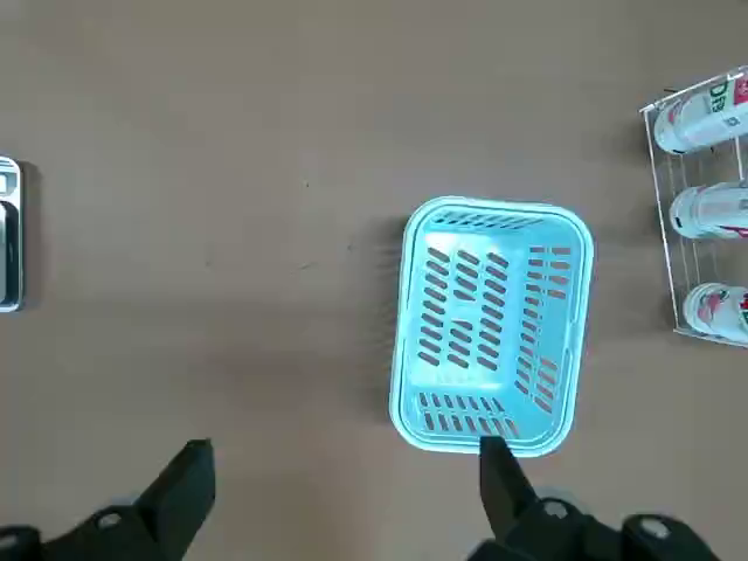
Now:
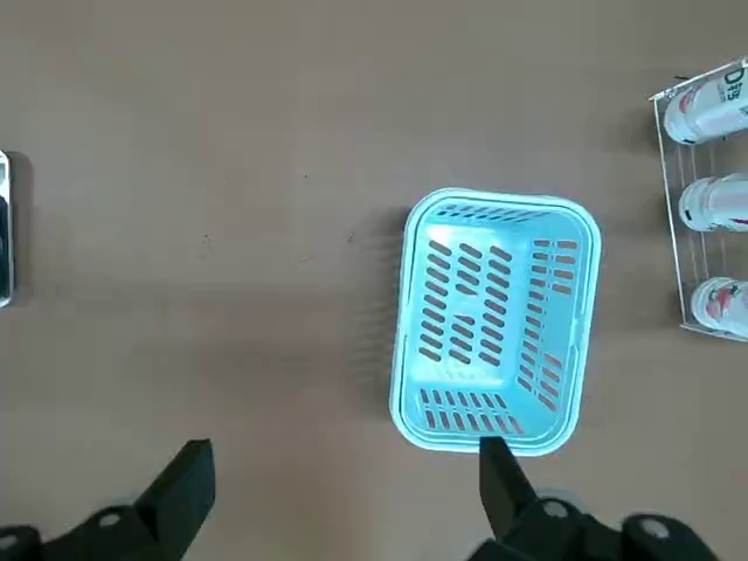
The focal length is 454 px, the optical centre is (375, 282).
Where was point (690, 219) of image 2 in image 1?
[680, 226]
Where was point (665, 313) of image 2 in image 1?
[658, 318]
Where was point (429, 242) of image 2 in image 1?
[427, 249]
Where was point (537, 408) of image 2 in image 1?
[533, 411]
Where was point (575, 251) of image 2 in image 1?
[569, 257]
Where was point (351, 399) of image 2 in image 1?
[351, 403]
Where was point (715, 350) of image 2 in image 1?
[707, 354]
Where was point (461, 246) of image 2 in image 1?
[458, 252]
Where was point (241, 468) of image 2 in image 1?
[243, 471]
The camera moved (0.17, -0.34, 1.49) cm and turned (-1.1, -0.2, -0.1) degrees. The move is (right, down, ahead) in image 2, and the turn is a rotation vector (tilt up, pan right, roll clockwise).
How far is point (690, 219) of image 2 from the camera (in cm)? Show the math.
In image 1: (680, 226)
Lens distortion: small
Corrected for the turn = (680, 226) rotated by (1.1, 0.2, 0.1) degrees = (683, 218)
Disparity in x = 683 − 690 = -7 px, too small to triangulate
Depth ≈ 56.2 cm
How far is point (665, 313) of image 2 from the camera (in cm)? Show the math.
In image 1: (658, 318)
Lens distortion: small
Corrected for the turn = (658, 318) rotated by (1.1, 0.2, 0.1) degrees = (660, 310)
Disparity in x = 660 − 665 = -5 px, too small to triangulate
Depth ≈ 61.7 cm
